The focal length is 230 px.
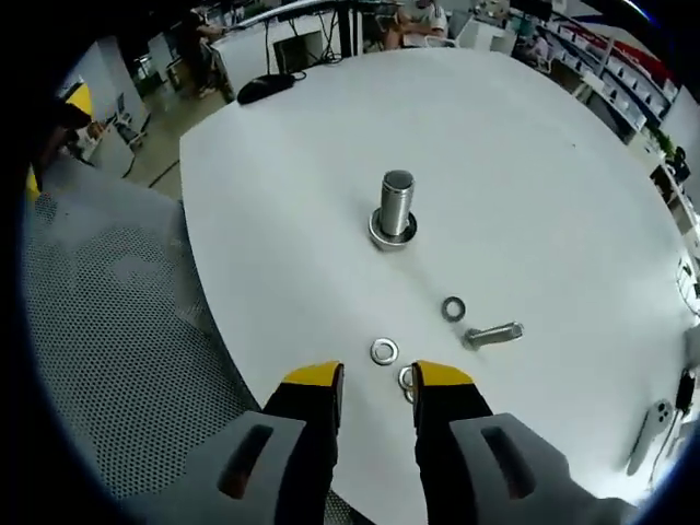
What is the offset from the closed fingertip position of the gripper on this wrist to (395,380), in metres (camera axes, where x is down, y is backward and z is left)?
(0.026, -0.019, -0.008)

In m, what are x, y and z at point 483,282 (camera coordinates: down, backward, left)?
(0.016, -0.172, -0.095)

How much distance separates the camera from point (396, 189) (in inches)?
4.90

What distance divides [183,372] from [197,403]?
1.14 inches

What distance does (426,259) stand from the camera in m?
0.18

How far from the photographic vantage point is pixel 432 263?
0.18 m

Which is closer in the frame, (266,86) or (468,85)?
(266,86)

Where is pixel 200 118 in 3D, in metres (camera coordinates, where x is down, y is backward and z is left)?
(-1.676, -1.769, 1.935)

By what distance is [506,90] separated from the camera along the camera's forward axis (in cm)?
33.9

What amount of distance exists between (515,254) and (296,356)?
0.20 meters

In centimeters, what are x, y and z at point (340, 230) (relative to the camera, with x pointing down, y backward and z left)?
(-2.7, -19.2, 2.2)

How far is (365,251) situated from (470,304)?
93 millimetres

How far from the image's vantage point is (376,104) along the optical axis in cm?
27.5

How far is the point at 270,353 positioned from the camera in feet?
0.50

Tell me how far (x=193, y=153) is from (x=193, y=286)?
0.23 m

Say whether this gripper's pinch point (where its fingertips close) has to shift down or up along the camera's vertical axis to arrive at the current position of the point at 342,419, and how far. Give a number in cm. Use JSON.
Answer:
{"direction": "down", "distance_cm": 5.4}

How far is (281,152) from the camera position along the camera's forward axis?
9.32 inches

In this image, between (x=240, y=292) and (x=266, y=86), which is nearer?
(x=240, y=292)

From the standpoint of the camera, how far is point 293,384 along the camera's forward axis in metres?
0.08

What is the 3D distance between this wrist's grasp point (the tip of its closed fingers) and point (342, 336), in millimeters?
42

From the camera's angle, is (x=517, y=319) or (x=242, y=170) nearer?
(x=517, y=319)

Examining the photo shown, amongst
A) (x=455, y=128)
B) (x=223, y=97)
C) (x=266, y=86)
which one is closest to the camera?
(x=455, y=128)

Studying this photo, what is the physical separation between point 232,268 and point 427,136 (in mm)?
256

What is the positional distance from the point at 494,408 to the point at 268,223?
248 mm

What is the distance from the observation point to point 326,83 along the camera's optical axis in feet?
1.03

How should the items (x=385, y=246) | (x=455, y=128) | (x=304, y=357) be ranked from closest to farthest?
(x=304, y=357) < (x=385, y=246) < (x=455, y=128)

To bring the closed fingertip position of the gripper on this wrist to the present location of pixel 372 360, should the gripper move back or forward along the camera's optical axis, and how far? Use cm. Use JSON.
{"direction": "forward", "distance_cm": 2.4}
